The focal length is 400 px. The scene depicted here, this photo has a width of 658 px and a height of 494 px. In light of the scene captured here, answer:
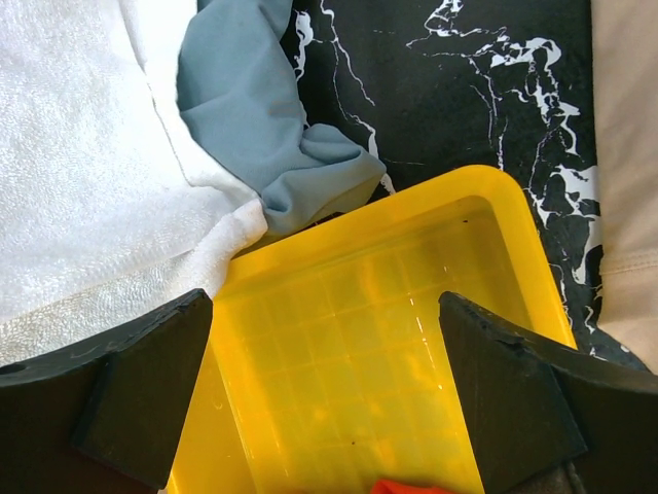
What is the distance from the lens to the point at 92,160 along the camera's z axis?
227mm

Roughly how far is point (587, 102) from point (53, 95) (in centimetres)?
27.3

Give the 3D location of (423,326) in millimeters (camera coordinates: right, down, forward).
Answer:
(53, 44, 231)

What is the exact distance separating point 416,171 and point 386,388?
0.429 ft

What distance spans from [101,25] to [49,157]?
99 mm

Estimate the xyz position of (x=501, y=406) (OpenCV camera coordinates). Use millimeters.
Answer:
(42, 38, 99)

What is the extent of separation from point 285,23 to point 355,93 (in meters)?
0.060

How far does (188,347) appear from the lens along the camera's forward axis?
0.128 m

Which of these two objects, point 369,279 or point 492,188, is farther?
point 369,279

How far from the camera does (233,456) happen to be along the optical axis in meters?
0.288

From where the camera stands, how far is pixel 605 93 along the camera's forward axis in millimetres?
180

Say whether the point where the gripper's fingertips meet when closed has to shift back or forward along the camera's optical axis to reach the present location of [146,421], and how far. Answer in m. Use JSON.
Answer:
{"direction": "back", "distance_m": 0.049}

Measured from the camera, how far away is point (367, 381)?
0.249 metres

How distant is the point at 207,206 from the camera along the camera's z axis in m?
0.225

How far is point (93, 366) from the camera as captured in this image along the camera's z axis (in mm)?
79

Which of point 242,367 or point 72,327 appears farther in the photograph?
point 242,367

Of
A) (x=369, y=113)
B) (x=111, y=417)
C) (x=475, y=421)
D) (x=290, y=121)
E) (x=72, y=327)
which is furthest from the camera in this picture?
(x=369, y=113)

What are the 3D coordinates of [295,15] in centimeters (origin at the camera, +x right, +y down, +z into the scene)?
(-2.2, -14.8, 25.1)

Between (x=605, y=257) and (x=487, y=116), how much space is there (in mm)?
89

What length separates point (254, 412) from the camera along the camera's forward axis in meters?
0.290

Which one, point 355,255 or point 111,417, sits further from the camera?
point 355,255

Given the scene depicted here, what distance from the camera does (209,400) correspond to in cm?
28.4

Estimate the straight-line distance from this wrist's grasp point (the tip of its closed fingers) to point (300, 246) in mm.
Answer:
50

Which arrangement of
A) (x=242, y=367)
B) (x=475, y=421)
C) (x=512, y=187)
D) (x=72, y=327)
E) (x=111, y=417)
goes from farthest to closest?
(x=242, y=367) → (x=72, y=327) → (x=512, y=187) → (x=475, y=421) → (x=111, y=417)

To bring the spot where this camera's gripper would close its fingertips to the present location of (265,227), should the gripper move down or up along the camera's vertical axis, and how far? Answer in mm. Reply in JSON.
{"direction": "up", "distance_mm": 32}

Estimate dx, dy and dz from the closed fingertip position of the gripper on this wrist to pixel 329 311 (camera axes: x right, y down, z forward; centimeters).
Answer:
(0.1, 1.9, 10.7)

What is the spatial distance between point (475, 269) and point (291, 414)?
0.523ft
